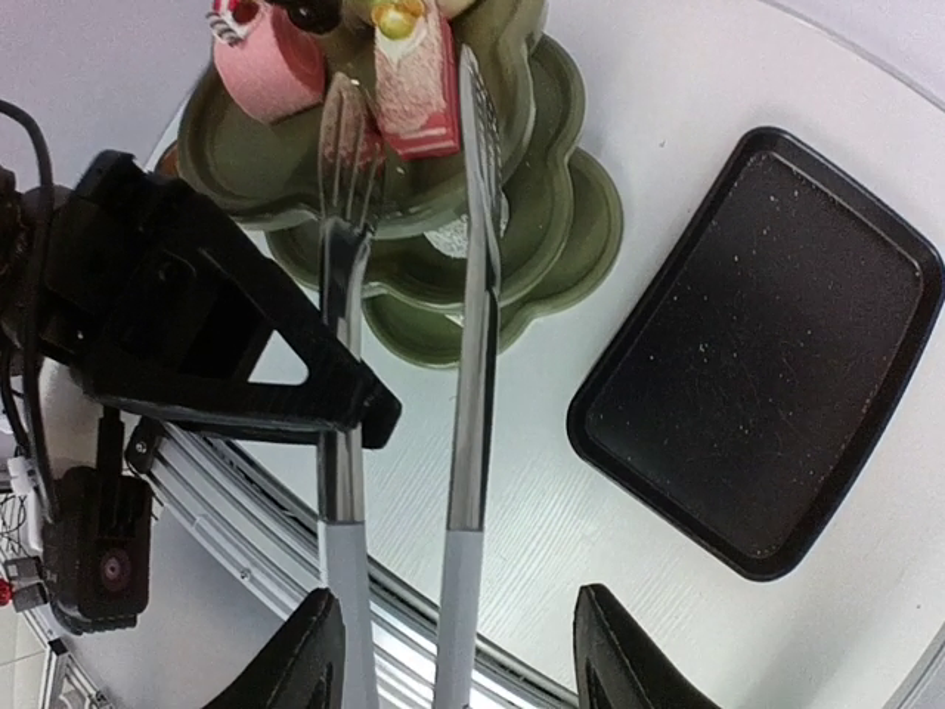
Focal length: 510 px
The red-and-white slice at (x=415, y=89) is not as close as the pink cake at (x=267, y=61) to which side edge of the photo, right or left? left
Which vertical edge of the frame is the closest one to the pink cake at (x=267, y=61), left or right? left
